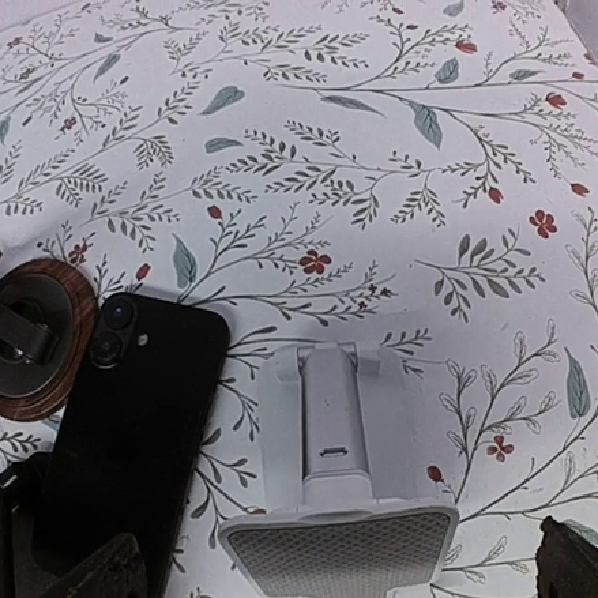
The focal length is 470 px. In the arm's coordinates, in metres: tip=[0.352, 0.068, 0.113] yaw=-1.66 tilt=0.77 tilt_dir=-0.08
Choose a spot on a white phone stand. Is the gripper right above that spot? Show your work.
White phone stand: pixel (341, 465)
Spot straight below the gripper: (343, 547)
Error right in the picture ≈ 0.000 m
Error up in the picture ≈ 0.023 m
Picture right, in the arm's axes = (cos(yaw), sin(yaw)) = (cos(-1.66), sin(-1.66)) = (-0.089, -0.996)
Picture up, in the arm's axes = (-sin(yaw), cos(yaw)) = (0.996, -0.089)
Move = error right × picture right + error up × picture up = 0.000 × (-0.089, -0.996) + 0.023 × (0.996, -0.089) = (0.023, -0.002) m
Target = tip + move = (0.352, 0.068) + (0.023, -0.002) = (0.375, 0.066) m
Length of the move = √(0.023² + (-0.002)²) = 0.023 m
Lined up (within 0.02 m)? 0.023 ≥ 0.02, so no
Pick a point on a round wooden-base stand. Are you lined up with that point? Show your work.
Round wooden-base stand: pixel (27, 334)
Spot straight below the gripper: (343, 547)
Error right in the picture ≈ -0.155 m
Error up in the picture ≈ 0.082 m
Picture right, in the arm's axes = (cos(yaw), sin(yaw)) = (cos(-1.66), sin(-1.66)) = (-0.089, -0.996)
Picture up, in the arm's axes = (-sin(yaw), cos(yaw)) = (0.996, -0.089)
Move = error right × picture right + error up × picture up = -0.155 × (-0.089, -0.996) + 0.082 × (0.996, -0.089) = (0.095, 0.147) m
Target = tip + move = (0.352, 0.068) + (0.095, 0.147) = (0.447, 0.215) m
Length of the move = √(0.095² + 0.147²) = 0.175 m
Lined up (within 0.02 m)? 0.175 ≥ 0.02, so no
